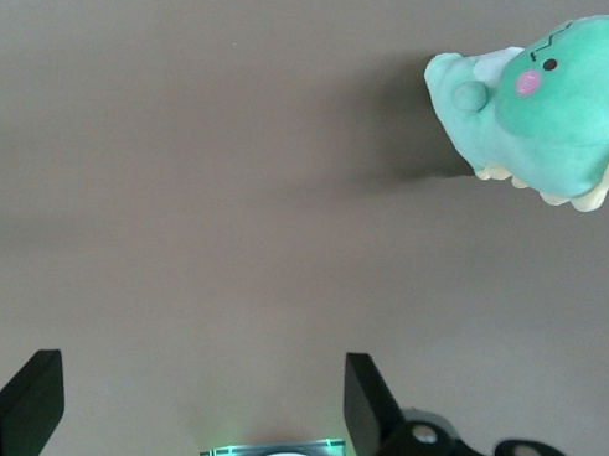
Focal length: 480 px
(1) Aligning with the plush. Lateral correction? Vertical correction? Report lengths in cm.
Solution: right 21.6 / up 9.2
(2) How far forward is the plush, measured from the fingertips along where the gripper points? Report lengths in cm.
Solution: 17.0
